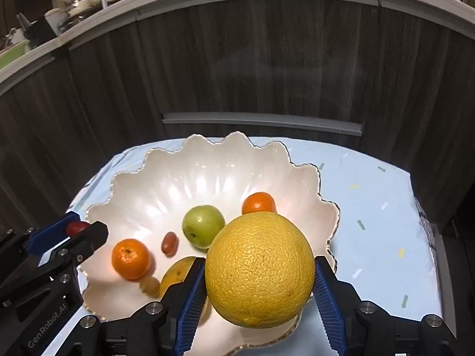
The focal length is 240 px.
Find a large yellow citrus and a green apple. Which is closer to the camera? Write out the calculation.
Large yellow citrus: pixel (259, 263), depth: about 9.3 cm
Green apple: pixel (203, 221), depth: about 24.5 cm
Compare the depths: 9.3 < 24.5
Closer: large yellow citrus
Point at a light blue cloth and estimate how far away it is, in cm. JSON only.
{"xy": [379, 246], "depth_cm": 25.8}
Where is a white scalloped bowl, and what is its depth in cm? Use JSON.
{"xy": [148, 204], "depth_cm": 30.1}
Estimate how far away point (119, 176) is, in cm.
27.8
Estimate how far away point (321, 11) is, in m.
0.37
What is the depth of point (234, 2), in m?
0.39
